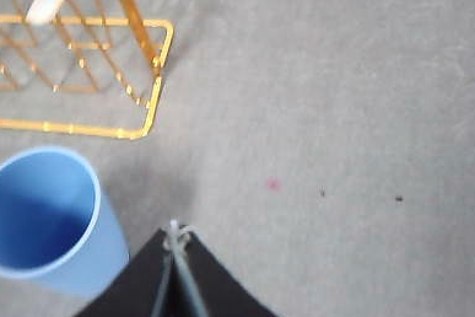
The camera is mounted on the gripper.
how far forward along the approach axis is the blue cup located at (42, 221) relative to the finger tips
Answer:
~0.228 m
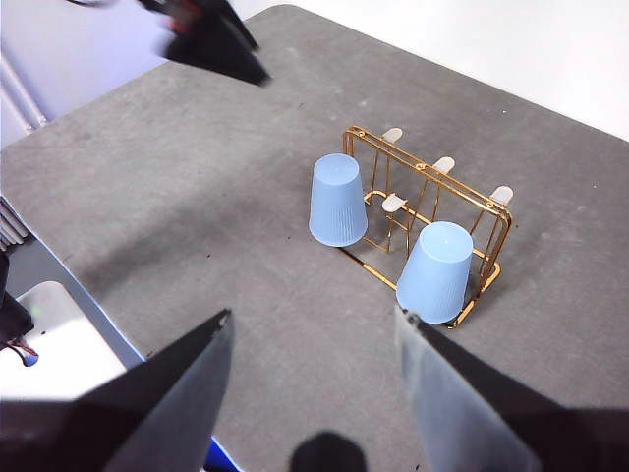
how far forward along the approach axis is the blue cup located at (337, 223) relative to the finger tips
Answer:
~0.415 m
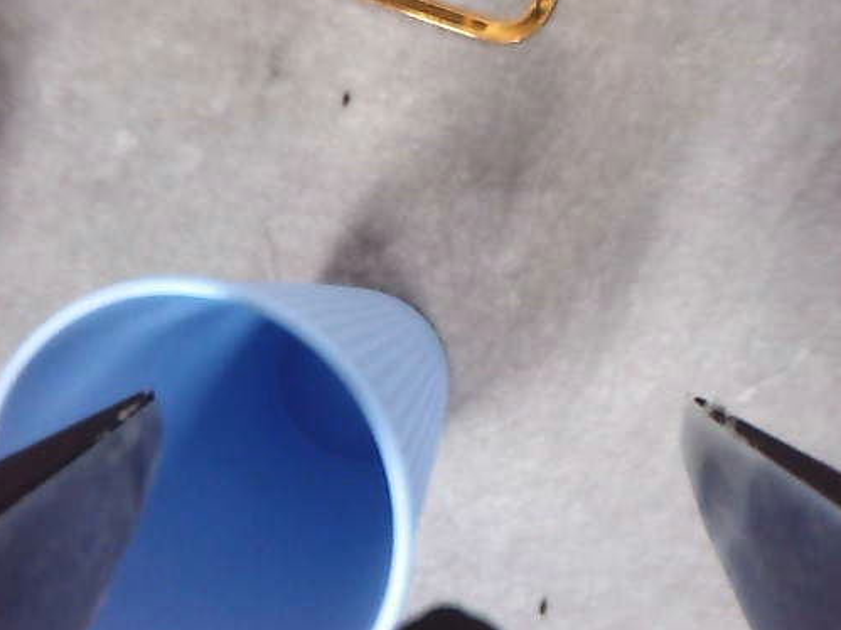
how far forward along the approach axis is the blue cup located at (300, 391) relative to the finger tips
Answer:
~0.092 m
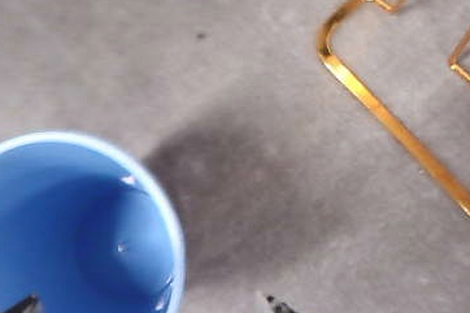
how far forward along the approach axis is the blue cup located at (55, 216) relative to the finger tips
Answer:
~0.123 m
